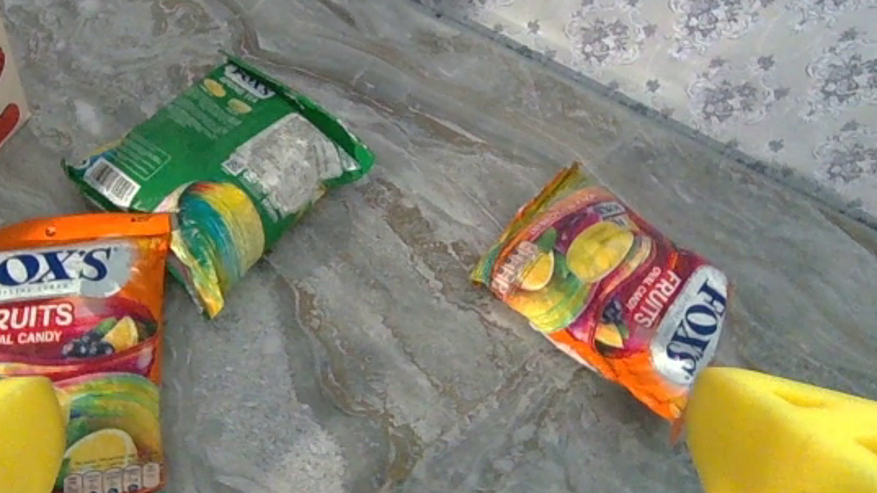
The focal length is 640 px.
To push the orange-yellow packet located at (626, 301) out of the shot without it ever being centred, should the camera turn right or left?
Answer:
left
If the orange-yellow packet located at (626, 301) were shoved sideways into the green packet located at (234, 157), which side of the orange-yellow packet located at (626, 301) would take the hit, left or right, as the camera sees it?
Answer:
left
